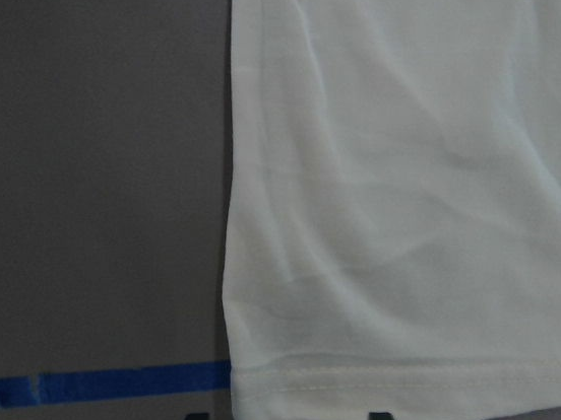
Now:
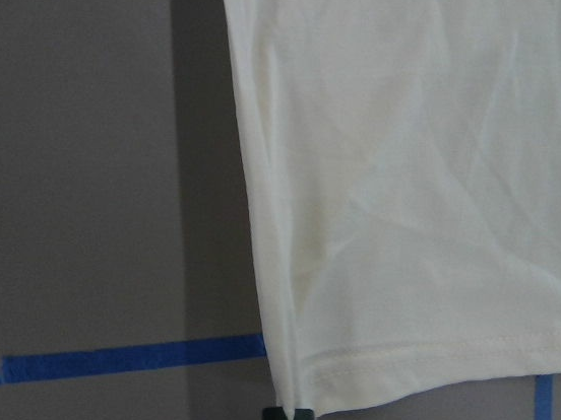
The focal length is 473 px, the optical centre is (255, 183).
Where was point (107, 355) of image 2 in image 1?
[155, 374]
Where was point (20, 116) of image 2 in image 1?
[62, 100]
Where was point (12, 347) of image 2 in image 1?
[50, 363]
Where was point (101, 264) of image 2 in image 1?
[149, 270]
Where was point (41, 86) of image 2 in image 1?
[85, 67]
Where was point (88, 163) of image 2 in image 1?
[137, 155]
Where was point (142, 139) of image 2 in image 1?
[197, 128]
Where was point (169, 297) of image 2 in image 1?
[225, 309]
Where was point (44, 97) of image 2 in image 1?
[88, 80]
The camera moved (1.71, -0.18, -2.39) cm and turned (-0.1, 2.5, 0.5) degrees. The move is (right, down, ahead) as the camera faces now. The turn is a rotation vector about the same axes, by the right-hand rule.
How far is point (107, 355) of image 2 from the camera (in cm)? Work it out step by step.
Same point in image 1: (155, 374)
Lens distortion: small
Corrected for the turn = (155, 374) rotated by (0.1, -2.5, -0.5) degrees = (135, 376)
Disparity in x = 135 - 107 = 28 px
Pixels from centre = 135 - 255 = -120 px
Depth = (focal length · move right - pixels from centre · move ahead) / disparity = (473 · 1.71 - (-120) · (-2.39)) / 28 = (808.83 - 286.8) / 28 = 522.03 / 28 = 18.6 cm
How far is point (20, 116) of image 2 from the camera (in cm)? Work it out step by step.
Same point in image 1: (62, 100)
Lens distortion: small
Corrected for the turn = (62, 100) rotated by (0.1, -2.5, -0.5) degrees = (37, 99)
Disparity in x = 37 - 20 = 17 px
Pixels from centre = 37 - 255 = -218 px
Depth = (focal length · move right - pixels from centre · move ahead) / disparity = (473 · 1.71 - (-218) · (-2.39)) / 17 = (808.83 - 521.02) / 17 = 287.81 / 17 = 16.9 cm
